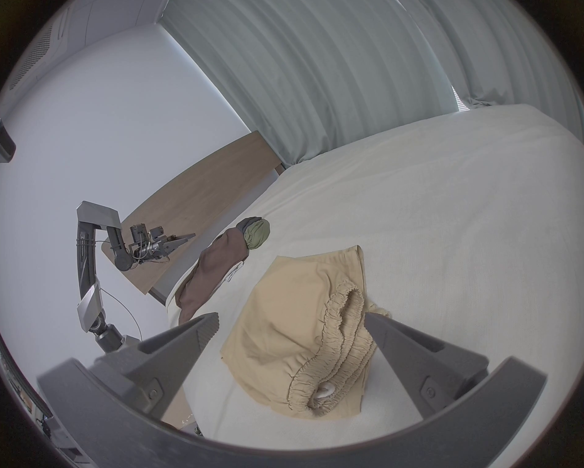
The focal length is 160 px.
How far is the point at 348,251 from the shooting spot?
11.22 inches

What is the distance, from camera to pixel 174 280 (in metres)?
0.827

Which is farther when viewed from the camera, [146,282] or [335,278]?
[146,282]

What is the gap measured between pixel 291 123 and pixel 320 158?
1.313 ft

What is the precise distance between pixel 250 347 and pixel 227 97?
174.8 centimetres

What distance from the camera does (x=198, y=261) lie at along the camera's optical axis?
1.957ft

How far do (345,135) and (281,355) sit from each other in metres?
1.283

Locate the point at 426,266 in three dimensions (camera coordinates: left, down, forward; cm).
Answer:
(-18.9, 4.5, 18.0)

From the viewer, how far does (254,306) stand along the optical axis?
0.284m

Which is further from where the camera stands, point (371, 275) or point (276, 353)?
point (371, 275)

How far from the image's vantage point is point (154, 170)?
0.801 metres

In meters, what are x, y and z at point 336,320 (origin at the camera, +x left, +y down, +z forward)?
(-0.051, 0.097, 0.164)

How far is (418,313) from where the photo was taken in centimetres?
14.9

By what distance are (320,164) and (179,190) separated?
914 millimetres

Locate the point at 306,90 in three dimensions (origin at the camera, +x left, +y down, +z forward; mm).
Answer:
(-103, -1001, 879)

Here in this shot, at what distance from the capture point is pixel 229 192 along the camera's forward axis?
43.48 inches

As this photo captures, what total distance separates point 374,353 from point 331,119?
1311 millimetres

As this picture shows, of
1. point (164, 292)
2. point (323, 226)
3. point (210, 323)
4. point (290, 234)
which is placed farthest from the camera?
point (164, 292)

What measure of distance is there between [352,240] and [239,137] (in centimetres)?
140.6

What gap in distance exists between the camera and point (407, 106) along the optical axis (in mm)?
667

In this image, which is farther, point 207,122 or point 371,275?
point 207,122

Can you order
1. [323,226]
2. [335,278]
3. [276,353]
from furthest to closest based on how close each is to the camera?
[323,226]
[335,278]
[276,353]

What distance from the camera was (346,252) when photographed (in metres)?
0.279
